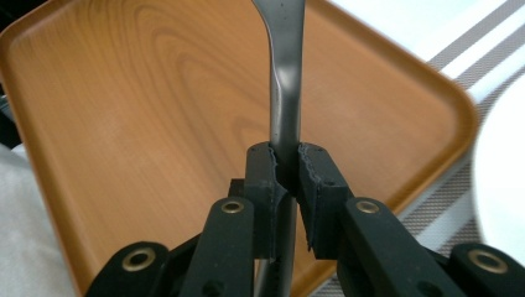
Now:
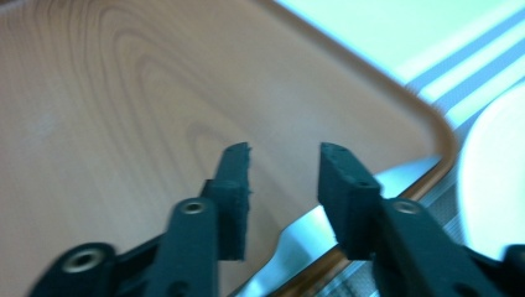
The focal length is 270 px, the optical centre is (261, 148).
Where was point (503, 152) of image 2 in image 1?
[518, 132]
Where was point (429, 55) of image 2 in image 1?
[455, 25]
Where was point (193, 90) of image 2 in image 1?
[232, 86]
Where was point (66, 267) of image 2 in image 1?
on the gripper
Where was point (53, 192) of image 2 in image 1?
[134, 185]
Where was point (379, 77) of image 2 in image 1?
[404, 58]
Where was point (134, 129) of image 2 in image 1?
[187, 126]
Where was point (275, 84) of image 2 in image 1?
[305, 73]
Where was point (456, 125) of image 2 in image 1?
[477, 100]
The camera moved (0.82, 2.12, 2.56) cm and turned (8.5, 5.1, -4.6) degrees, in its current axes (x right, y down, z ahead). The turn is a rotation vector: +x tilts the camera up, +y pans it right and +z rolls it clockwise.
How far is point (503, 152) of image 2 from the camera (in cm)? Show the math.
In image 1: (518, 132)
Lens distortion: small
Corrected for the turn = (518, 132) rotated by (-8.5, -5.1, 4.6) degrees = (476, 190)
Parallax in y = 190 - 152 = 38 px
Pixels from centre = 190 - 148 = 42 px
Depth = (focal length * move down - pixels from centre * move ahead) / parallax = (270 * 2.12 - 42 * 2.56) / 38 = (572.4 - 107.52) / 38 = 464.88 / 38 = 12.2 cm
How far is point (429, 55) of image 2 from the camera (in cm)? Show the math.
In image 1: (455, 25)
Lens distortion: small
Corrected for the turn = (455, 25) rotated by (-8.5, -5.1, 4.6) degrees = (419, 89)
Parallax in y = 89 - 55 = 34 px
Pixels from centre = 89 - 148 = -59 px
Depth = (focal length * move down - pixels from centre * move ahead) / parallax = (270 * 2.12 - (-59) * 2.56) / 34 = (572.4 - (-151.04)) / 34 = 723.44 / 34 = 21.3 cm
